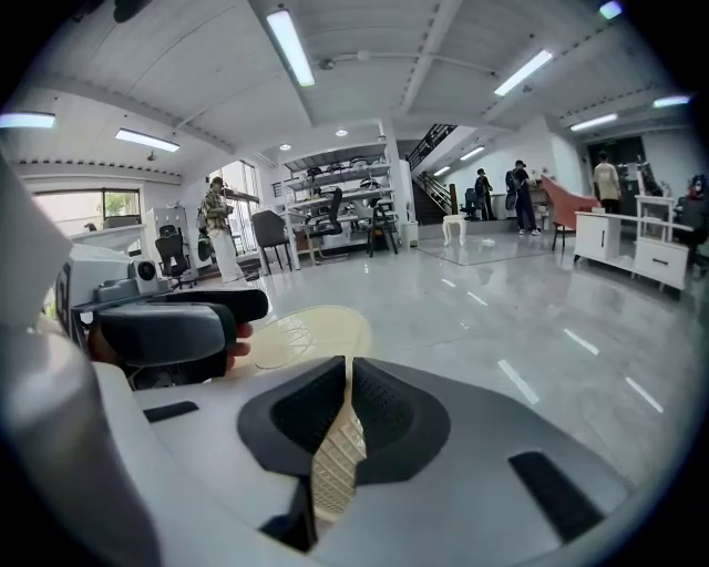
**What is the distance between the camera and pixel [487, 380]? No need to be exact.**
1 ft

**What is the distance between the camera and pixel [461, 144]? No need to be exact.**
12 ft

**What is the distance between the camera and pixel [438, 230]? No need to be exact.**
11 ft

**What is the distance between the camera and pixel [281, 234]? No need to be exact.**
6 ft

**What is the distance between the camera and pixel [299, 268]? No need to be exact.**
7 ft

